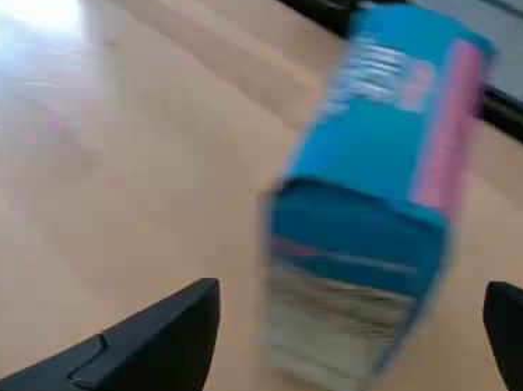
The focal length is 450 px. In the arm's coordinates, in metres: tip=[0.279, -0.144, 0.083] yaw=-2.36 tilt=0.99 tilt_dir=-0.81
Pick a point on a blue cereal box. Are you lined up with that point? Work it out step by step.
Blue cereal box: pixel (365, 200)
Where the gripper would land if lowered vertically: (351, 299)
Gap right in the picture ≈ 0.000 m
Gap up in the picture ≈ 0.004 m
Picture right, in the arm's axes = (cos(yaw), sin(yaw)) = (cos(-2.36), sin(-2.36)) = (-0.710, -0.704)
Picture up, in the arm's axes = (-sin(yaw), cos(yaw)) = (0.704, -0.710)
Move = gap right * picture right + gap up * picture up = 0.000 * (-0.710, -0.704) + 0.004 * (0.704, -0.710) = (0.003, -0.003) m
Target = tip + move = (0.279, -0.144) + (0.003, -0.003) = (0.282, -0.147) m
Length of the move = sqrt(0.003^2 + (-0.003)^2) = 0.004 m
Lined up (within 0.02 m)? 0.004 < 0.02, so yes
